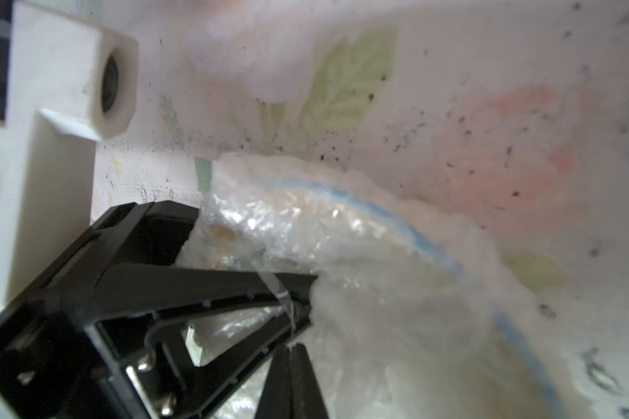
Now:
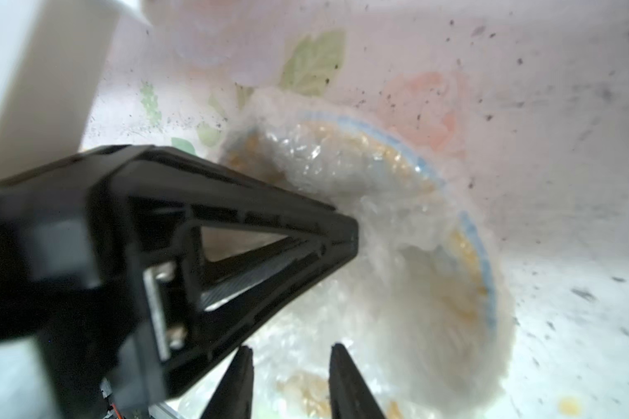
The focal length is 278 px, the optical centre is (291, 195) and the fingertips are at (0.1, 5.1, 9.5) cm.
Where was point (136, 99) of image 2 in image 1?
[157, 114]
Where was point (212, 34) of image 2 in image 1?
[227, 40]
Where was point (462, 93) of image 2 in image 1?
[589, 118]
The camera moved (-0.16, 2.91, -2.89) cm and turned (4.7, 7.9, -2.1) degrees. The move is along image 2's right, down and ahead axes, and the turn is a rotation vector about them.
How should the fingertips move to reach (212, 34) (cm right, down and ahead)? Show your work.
In image 1: (227, 40)
Lens distortion: small, but non-square pixels can throw off triangulation
Estimated depth: about 17.5 cm
Right of the camera: about -4.9 cm
Down from the camera: about -9.5 cm
Offset = (right, down, depth) - fingertips = (-4.9, -9.5, 17.5) - (0.1, 5.1, 9.5) = (-5.0, -14.6, 8.0) cm
Would closing now pinch that exact spot? no
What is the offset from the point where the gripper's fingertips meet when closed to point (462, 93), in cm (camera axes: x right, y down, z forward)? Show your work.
In image 1: (589, 118)
Lens distortion: small
Corrected for the turn = (589, 118) rotated by (-4.7, -7.9, 2.1) degrees = (515, 159)
Disparity in y = 159 - 93 = 66 px
Pixels from centre = 159 - 195 = -36 px
Depth = (focal length * move down - pixels from centre * move ahead) / disparity = (278 * 2.91 - (-36) * (-2.89)) / 66 = (808.98 - 104.04) / 66 = 704.94 / 66 = 10.7 cm
Right of the camera: about 6.6 cm
Down from the camera: about -3.6 cm
Offset = (right, down, depth) - fingertips = (6.6, -3.6, 10.7) - (0.1, 5.1, 9.5) = (6.5, -8.7, 1.2) cm
Would closing now pinch that exact spot? no
